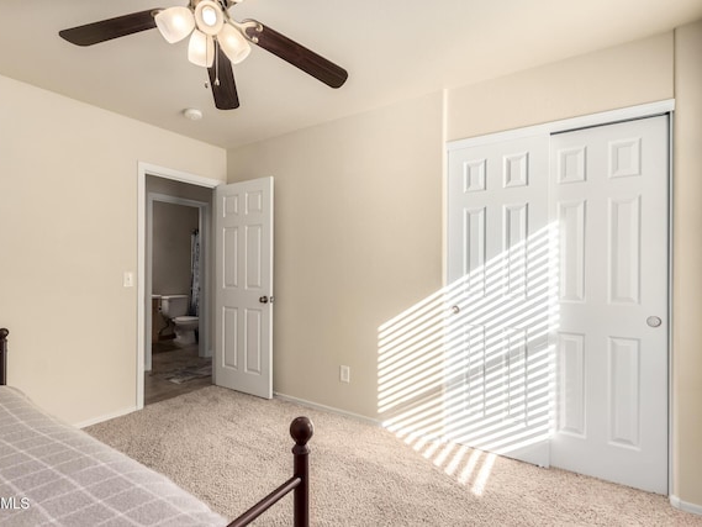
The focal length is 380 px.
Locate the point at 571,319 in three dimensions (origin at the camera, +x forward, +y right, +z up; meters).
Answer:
(2.33, 1.31, -0.33)

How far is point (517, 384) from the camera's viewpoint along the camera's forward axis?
8.00 ft

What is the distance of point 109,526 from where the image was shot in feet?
2.61

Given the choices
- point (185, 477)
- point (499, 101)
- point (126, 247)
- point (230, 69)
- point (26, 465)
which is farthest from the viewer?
point (126, 247)

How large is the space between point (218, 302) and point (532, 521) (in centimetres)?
303

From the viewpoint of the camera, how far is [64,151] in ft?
8.68

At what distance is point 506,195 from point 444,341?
3.41 feet

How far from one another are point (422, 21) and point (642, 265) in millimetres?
1736

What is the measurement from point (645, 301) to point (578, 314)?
12.8 inches

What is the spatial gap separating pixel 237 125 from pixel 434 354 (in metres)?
2.45

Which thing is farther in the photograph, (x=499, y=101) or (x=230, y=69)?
(x=499, y=101)

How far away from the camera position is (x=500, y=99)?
250 centimetres

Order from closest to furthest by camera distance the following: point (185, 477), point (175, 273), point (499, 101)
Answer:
point (185, 477) → point (499, 101) → point (175, 273)

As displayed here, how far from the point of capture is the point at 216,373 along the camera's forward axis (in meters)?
3.79

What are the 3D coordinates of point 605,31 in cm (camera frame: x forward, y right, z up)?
(203, 131, 120)

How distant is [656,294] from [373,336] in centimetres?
173

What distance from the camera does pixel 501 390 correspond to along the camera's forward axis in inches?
97.9

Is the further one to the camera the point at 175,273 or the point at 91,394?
the point at 175,273

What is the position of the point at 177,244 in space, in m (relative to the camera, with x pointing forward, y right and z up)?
(6.33, -2.93, 0.31)

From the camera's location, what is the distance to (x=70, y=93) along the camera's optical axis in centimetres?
260

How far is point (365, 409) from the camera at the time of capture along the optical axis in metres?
2.97

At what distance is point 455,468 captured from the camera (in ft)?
7.55

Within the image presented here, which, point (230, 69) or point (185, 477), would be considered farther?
point (185, 477)
